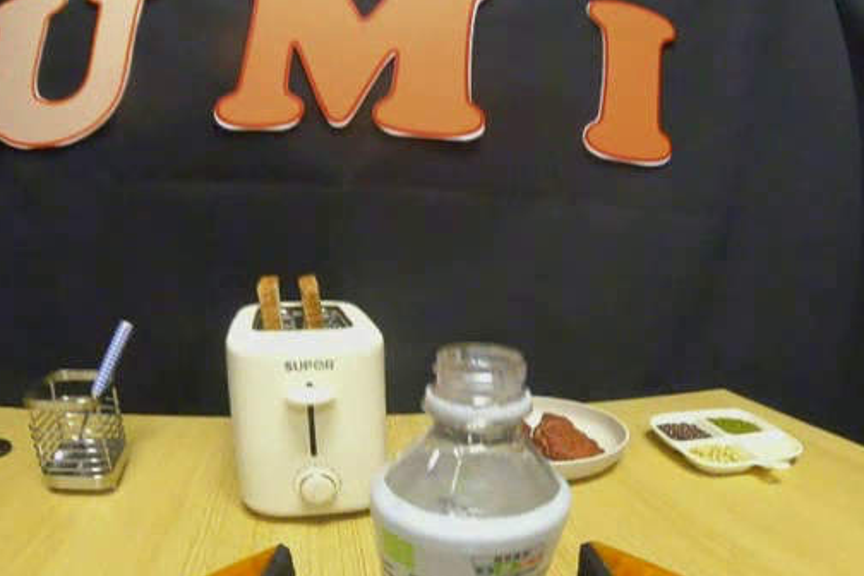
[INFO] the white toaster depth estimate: 374 mm
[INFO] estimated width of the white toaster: 110 mm
